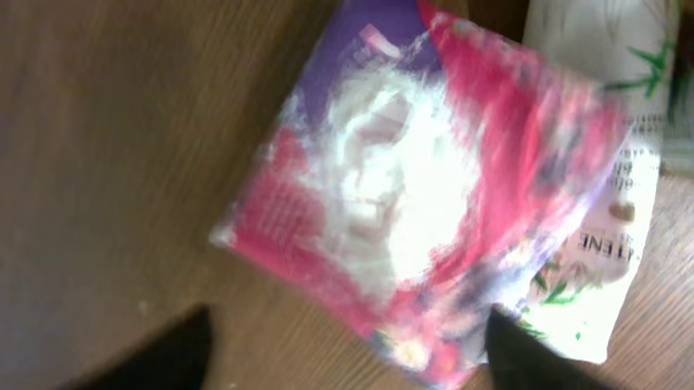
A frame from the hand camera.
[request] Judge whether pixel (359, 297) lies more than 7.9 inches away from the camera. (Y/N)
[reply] N
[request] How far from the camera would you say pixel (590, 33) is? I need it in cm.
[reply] 12.8 centimetres
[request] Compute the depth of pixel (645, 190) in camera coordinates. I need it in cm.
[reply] 13.0 centimetres
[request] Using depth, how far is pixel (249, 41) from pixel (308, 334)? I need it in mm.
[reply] 178 millimetres
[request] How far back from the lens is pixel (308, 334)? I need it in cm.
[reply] 21.7 centimetres
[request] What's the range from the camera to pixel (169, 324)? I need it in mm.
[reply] 236 millimetres
